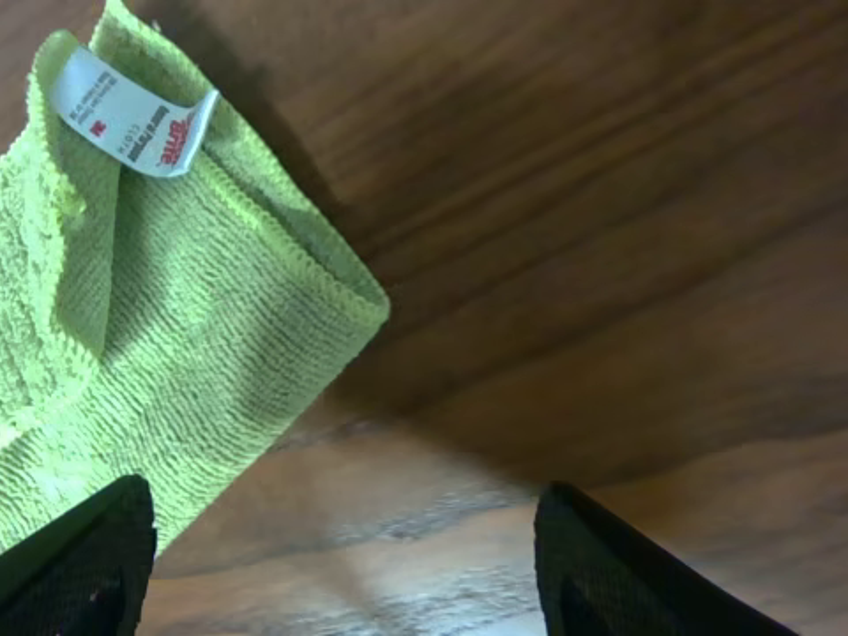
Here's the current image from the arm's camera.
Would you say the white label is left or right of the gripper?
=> left
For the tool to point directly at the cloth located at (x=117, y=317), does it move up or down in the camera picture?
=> up
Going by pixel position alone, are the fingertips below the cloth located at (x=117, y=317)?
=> yes
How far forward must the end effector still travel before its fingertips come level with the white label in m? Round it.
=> 0.06
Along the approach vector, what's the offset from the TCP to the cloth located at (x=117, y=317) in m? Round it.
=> 0.05
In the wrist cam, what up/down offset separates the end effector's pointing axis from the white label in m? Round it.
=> 0.06 up
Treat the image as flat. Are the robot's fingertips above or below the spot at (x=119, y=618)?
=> above
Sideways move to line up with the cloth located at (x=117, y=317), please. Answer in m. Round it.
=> 0.05 to the left
